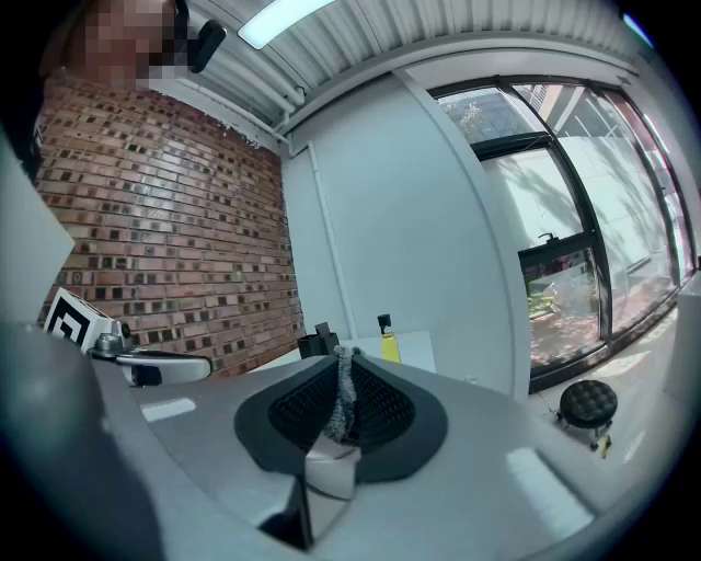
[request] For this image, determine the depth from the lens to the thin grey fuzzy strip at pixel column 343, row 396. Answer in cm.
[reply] About 9.4 centimetres
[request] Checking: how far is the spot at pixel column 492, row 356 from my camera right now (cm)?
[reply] About 62.9 centimetres
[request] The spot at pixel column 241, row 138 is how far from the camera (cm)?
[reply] About 92.6 centimetres
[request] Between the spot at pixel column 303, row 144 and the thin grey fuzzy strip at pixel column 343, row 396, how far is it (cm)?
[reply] About 168.7 centimetres
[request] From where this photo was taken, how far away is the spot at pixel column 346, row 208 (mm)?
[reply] About 1014 millimetres
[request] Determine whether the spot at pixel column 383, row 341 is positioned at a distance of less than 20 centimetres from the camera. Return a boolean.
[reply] False
